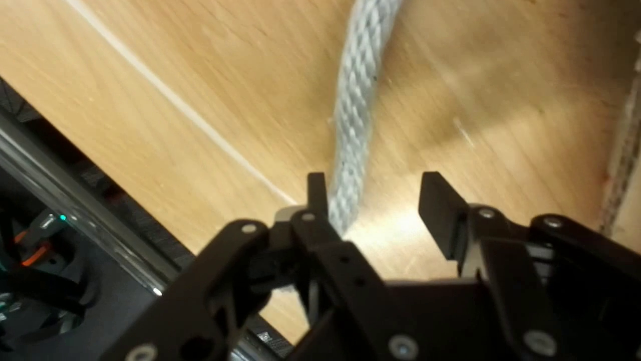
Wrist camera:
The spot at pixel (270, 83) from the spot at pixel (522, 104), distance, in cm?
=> 12.6
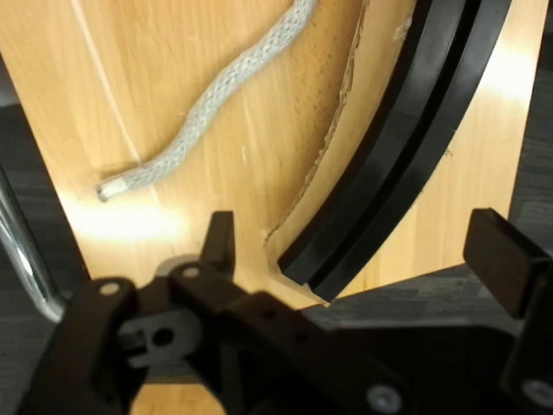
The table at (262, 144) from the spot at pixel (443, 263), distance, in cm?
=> 27.1
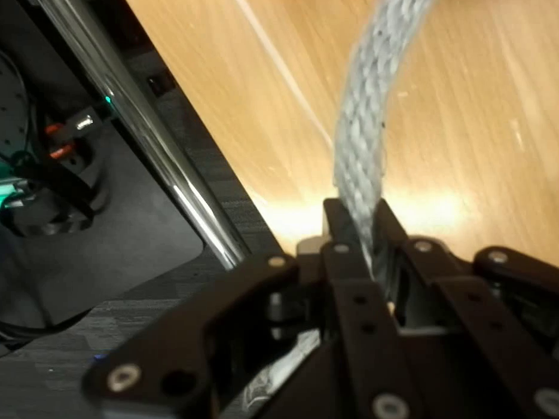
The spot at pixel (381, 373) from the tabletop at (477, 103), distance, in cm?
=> 20.7
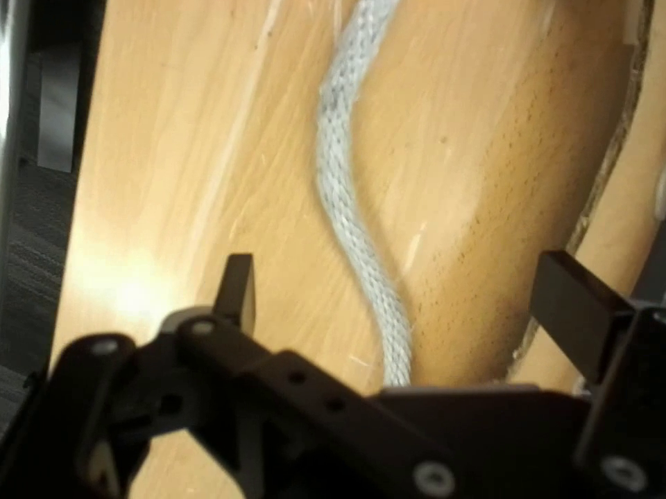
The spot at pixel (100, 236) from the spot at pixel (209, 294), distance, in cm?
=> 7.3
